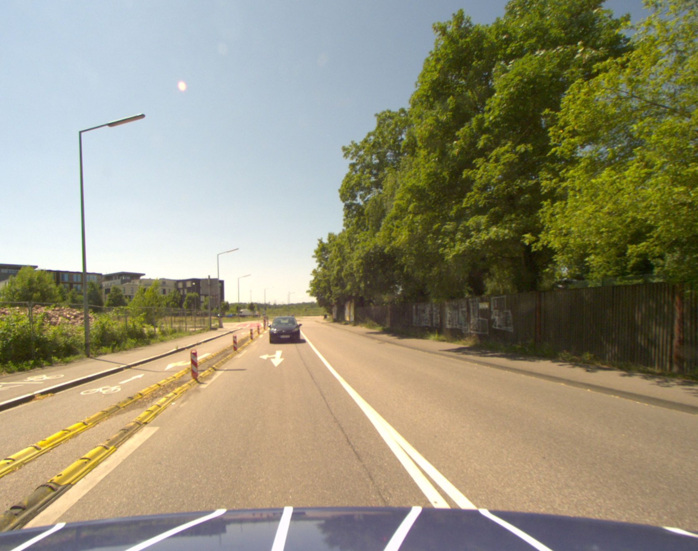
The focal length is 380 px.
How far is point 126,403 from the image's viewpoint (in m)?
6.73

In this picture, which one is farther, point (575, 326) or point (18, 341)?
point (575, 326)

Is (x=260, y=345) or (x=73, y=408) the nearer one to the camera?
(x=73, y=408)

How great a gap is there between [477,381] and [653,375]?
3.86m

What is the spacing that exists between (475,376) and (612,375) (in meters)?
2.97

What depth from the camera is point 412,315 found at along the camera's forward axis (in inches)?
969

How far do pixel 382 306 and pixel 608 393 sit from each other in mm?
24391

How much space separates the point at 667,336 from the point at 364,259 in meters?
14.3

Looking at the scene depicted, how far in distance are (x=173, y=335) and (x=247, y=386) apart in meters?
17.3

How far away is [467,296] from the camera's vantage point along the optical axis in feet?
67.5

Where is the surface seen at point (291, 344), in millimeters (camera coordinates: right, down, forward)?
(-3184, 3691, 19975)

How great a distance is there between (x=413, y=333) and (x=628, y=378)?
45.0 ft

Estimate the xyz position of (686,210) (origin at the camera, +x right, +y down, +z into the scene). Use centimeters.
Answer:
(589, -109, 803)

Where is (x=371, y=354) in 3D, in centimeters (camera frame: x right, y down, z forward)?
(81, 323, 1554)

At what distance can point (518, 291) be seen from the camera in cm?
1578

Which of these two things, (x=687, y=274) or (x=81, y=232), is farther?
(x=81, y=232)

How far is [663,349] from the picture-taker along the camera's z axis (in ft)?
32.0

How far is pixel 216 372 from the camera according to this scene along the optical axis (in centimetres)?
1043

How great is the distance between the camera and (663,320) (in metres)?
9.84

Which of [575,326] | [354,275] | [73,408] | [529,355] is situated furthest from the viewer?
[354,275]

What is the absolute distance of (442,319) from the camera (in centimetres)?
2012

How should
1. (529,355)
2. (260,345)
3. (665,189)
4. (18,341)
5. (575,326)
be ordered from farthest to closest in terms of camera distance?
(260,345)
(529,355)
(575,326)
(18,341)
(665,189)

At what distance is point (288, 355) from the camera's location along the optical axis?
15.1 meters
